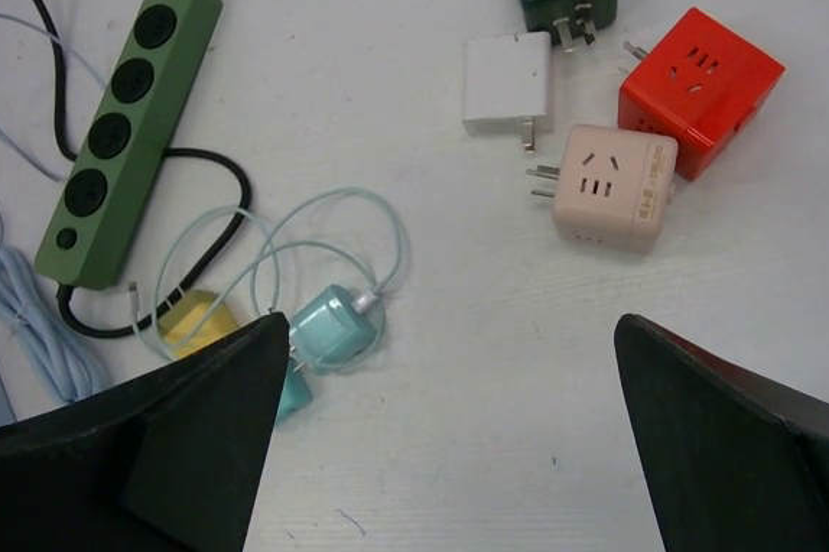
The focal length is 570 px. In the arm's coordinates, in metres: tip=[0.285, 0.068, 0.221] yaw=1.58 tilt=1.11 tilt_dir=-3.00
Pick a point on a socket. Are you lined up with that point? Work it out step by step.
Socket: pixel (127, 122)
Going straight down, the gripper lands at: (544, 360)
Error right in the picture ≈ -0.288 m
Error up in the picture ≈ 0.171 m
Picture right, in the arm's axes = (cos(yaw), sin(yaw)) = (cos(1.58), sin(1.58)) = (-0.009, 1.000)
Picture up, in the arm's axes = (-sin(yaw), cos(yaw)) = (-1.000, -0.009)
Move = error right × picture right + error up × picture up = -0.288 × (-0.009, 1.000) + 0.171 × (-1.000, -0.009) = (-0.168, -0.290) m
Goal = tip + move = (0.285, 0.068) + (-0.168, -0.290) = (0.117, -0.222) m
Distance to move = √((-0.168)² + (-0.290)²) = 0.335 m
Lined up (within 0.02 m)? 0.335 ≥ 0.02, so no
